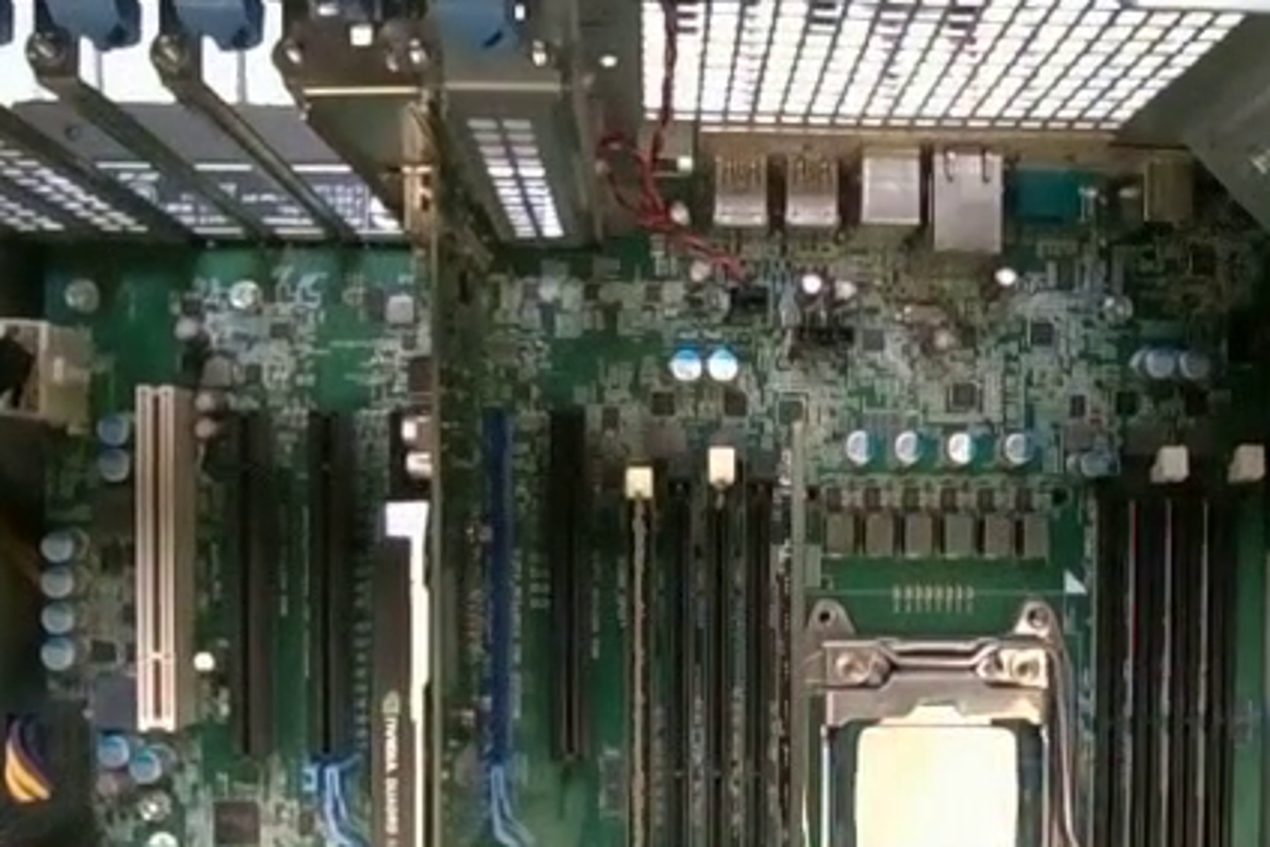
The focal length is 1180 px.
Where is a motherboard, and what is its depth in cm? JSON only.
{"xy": [516, 609], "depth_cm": 30.8}
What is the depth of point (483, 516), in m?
0.28
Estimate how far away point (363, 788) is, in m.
0.30
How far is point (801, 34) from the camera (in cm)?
21.9
